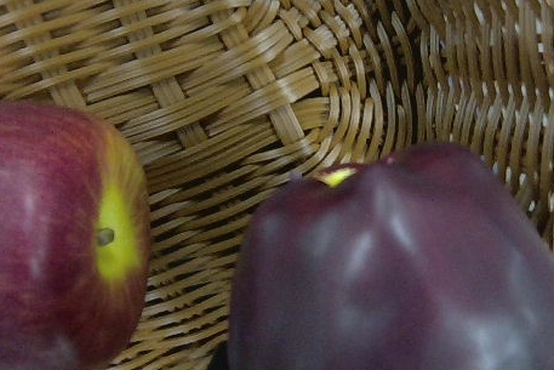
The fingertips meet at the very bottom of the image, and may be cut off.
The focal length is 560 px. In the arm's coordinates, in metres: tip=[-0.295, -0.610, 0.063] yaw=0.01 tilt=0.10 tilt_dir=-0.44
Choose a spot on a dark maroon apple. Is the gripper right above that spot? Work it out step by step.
Dark maroon apple: at (404, 312)
Going straight down, the gripper lands at: (374, 285)
Gap right in the picture: about -0.007 m, after correcting for the viewing angle (in raw pixels, the point is right of the landing spot)
Gap up in the picture: about 0.034 m, after correcting for the viewing angle (in raw pixels, the point is below the landing spot)
Picture right, in the arm's axes = (cos(yaw), sin(yaw)) = (cos(0.01), sin(0.01)) = (1.000, 0.010)
Picture up, in the arm's axes = (-sin(yaw), cos(yaw)) = (-0.010, 1.000)
Move = gap right * picture right + gap up * picture up = -0.007 * (1.000, 0.010) + 0.034 * (-0.010, 1.000) = (-0.007, 0.034) m
Goal = tip + move = (-0.295, -0.610) + (-0.007, 0.034) = (-0.302, -0.576) m
Distance to move = sqrt((-0.007)^2 + 0.034^2) = 0.035 m
Lined up (within 0.02 m)? 0.035 >= 0.02, so no
